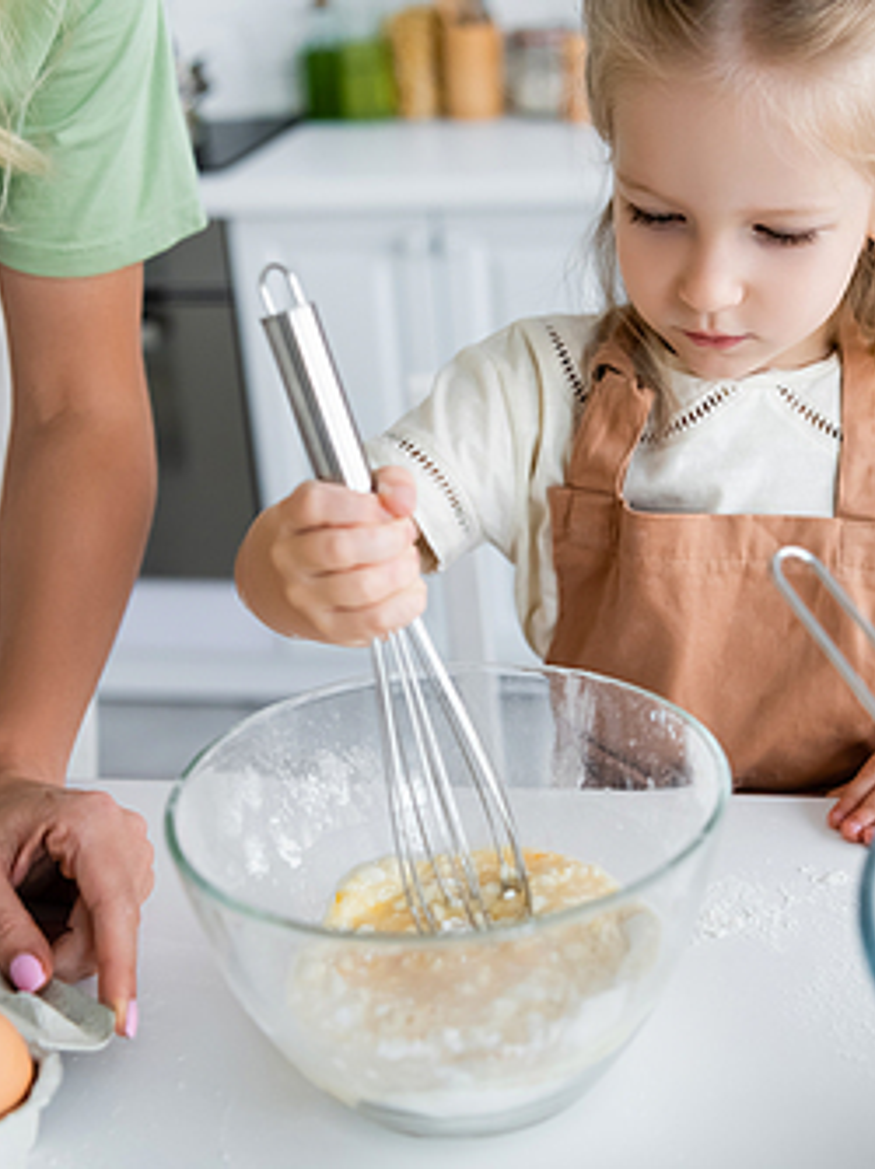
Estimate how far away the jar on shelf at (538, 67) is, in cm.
233.4
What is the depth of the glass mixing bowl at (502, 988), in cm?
53.9
